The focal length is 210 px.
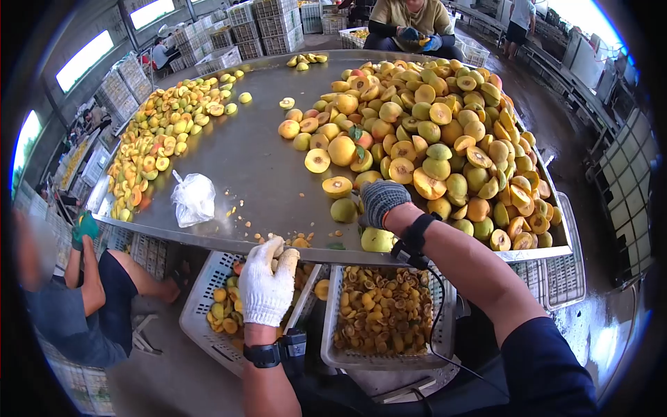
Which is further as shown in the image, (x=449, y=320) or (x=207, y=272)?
(x=207, y=272)

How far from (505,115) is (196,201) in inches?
32.58

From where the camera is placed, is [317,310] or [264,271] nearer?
[264,271]

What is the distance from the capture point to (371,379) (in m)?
0.632

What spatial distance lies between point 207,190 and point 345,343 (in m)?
0.625

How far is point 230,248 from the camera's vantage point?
41.4 centimetres

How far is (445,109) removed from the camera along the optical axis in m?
0.431

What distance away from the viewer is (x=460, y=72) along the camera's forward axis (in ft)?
1.465

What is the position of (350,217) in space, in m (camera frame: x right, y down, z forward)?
(0.025, 0.015, 0.474)

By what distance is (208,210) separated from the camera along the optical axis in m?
0.466

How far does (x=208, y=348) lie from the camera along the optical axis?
0.470 m

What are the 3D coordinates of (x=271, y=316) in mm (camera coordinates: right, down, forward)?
(-92, 144, 256)

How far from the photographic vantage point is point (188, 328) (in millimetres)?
481

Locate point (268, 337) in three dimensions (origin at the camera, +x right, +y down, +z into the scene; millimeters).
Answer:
(-97, 173, 244)

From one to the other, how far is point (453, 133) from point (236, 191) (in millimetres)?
582

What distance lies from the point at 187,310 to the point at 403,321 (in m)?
0.698

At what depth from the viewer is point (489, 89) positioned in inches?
15.26

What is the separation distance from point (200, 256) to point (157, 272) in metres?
0.309

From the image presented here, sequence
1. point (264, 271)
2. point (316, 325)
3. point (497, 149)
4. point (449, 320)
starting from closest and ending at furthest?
point (264, 271)
point (497, 149)
point (449, 320)
point (316, 325)

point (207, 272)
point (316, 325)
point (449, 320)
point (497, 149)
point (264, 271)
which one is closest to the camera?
point (264, 271)

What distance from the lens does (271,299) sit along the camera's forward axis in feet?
0.864

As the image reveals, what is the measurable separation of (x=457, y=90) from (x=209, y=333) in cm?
111.9
